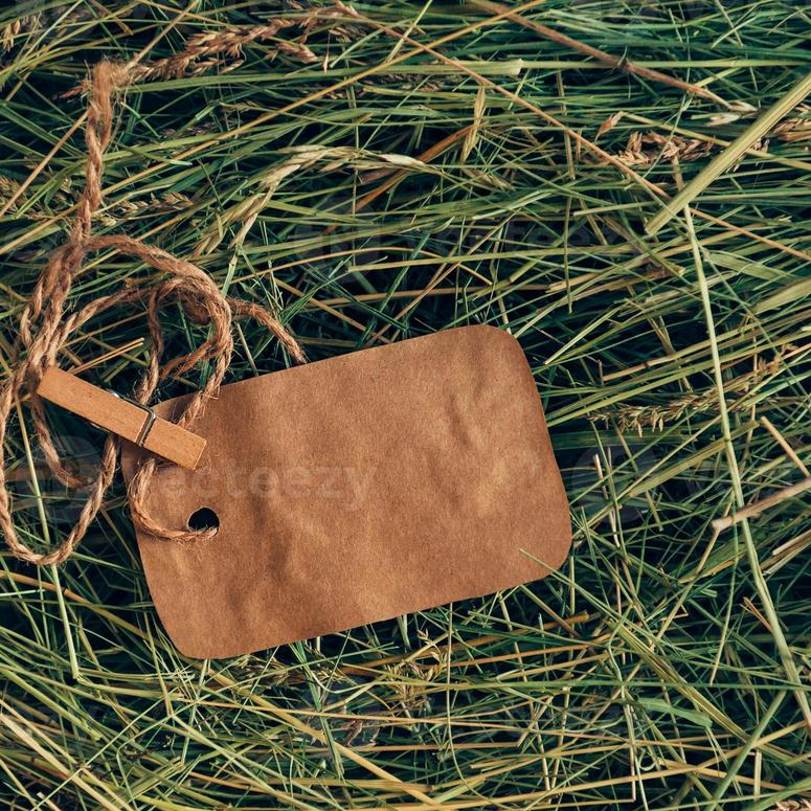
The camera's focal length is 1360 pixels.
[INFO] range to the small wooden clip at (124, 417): 26.3 centimeters
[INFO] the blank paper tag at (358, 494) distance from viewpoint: 27.1 centimeters
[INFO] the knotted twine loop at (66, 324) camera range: 26.8 centimeters
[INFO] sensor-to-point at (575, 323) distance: 28.3 centimeters
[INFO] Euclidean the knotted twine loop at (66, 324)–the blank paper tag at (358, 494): 6.6 centimeters
